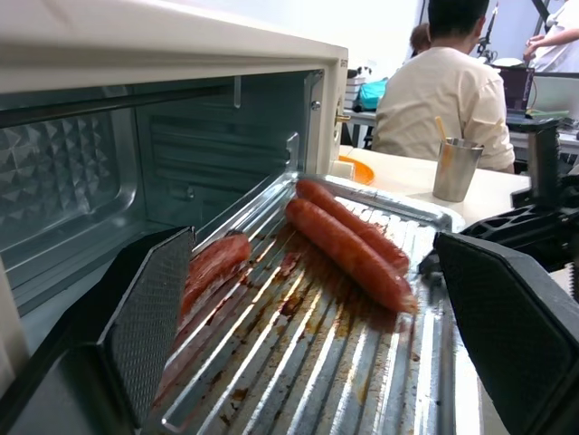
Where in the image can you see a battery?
Not in this picture
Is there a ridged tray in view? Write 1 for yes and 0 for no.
1
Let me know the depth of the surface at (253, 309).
About 20cm
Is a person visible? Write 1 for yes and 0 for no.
1
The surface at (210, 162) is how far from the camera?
About 37cm
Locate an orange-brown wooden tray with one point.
Not in frame
